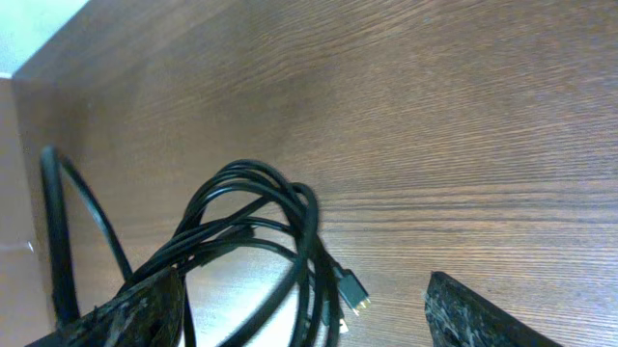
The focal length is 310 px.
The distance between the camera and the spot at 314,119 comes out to 316 mm.
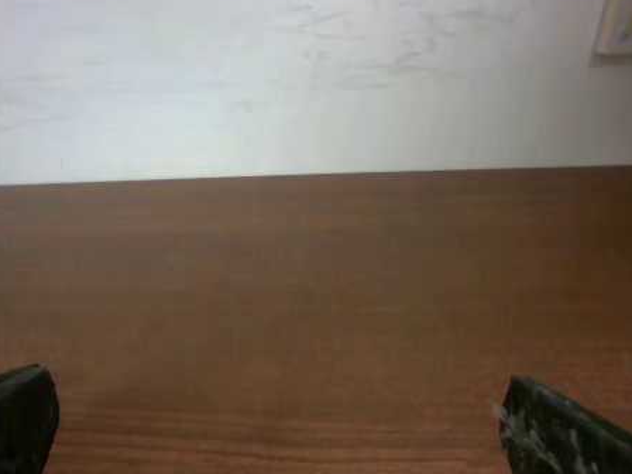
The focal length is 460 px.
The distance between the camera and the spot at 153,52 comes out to 543 mm.
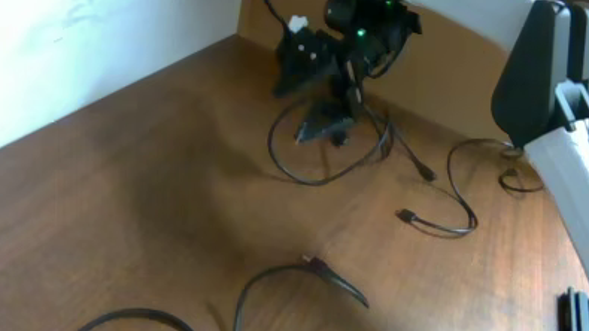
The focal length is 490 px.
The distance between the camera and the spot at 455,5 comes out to 522 mm.
